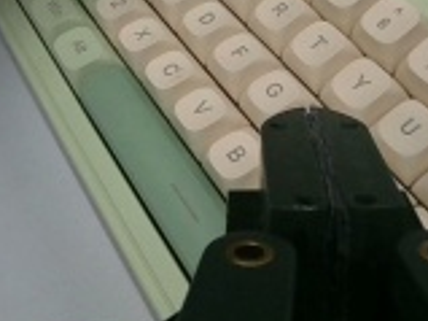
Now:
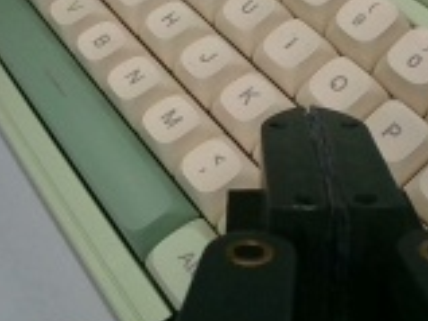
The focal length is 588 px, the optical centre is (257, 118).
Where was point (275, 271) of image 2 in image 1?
on the gripper
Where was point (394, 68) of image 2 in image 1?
out of view
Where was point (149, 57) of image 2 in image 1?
hidden
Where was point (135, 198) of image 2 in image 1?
out of view
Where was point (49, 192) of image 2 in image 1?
out of view
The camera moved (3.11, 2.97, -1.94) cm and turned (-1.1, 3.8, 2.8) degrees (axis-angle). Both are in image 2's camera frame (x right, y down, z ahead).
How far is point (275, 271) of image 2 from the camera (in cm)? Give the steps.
In image 1: it moves with the camera, so can't triangulate
Estimated depth ≈ 6.5 cm
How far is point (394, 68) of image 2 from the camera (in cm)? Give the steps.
In image 1: out of view, so can't triangulate
Estimated depth ≈ 14.7 cm
